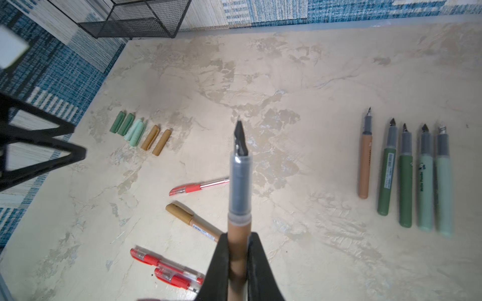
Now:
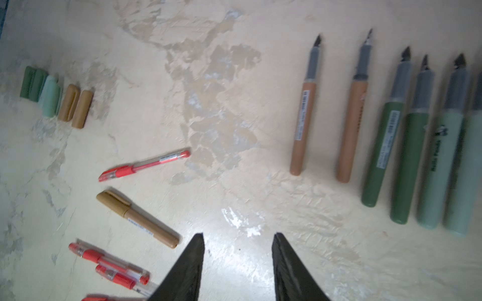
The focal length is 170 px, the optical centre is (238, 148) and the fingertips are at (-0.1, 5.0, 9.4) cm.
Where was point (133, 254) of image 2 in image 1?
[189, 258]
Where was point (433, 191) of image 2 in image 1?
[424, 203]
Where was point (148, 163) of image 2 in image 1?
[213, 182]
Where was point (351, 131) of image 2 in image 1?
[365, 165]
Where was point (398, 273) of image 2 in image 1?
[413, 267]
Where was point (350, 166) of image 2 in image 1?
[367, 187]
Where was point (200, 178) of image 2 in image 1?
[254, 195]
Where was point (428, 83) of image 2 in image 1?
[409, 138]
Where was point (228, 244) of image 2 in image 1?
[276, 248]
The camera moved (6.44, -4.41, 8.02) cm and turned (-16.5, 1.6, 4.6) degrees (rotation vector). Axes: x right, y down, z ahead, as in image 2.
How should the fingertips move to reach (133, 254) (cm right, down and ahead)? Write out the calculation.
In image 1: (189, 258)
Lens distortion: small
Without the rotation = (189, 258) rotated by (16.5, -1.6, -4.6) degrees = (197, 202)
Shift in x = 197 - 133 = 64 px
Pixels from centre = 197 - 238 = -41 px
Depth = (focal length * move right - pixels from centre * move ahead) / shift = (170 * 6.44 - (-41) * 8.02) / 64 = (1094.8 - (-328.82)) / 64 = 1423.62 / 64 = 22.2 cm
Right of the camera ≈ -13.8 cm
Down from the camera ≈ 13.0 cm
Offset = (right, down, depth) - fingertips = (-13.8, 13.0, 22.2) - (-0.1, 5.0, 9.4) = (-13.7, 8.0, 12.8) cm
Would the fingertips close on that exact spot? no
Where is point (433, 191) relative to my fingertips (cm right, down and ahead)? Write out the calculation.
In image 1: (424, 203)
Lens distortion: small
Without the rotation = (424, 203) rotated by (16.5, -1.6, -4.6) degrees = (409, 138)
Shift in y = 138 - 191 = -53 px
Pixels from centre = 138 - 148 = -10 px
Depth = (focal length * move down - pixels from centre * move ahead) / shift = (170 * (-4.41) - (-10) * 8.02) / (-53) = (-749.7 - (-80.2)) / (-53) = -669.5 / (-53) = 12.6 cm
Right of the camera ≈ 14.5 cm
Down from the camera ≈ 3.0 cm
Offset = (right, down, depth) - fingertips = (14.5, 3.0, 12.6) - (-0.1, 5.0, 9.4) = (14.6, -2.0, 3.2) cm
Would the fingertips close on that exact spot? no
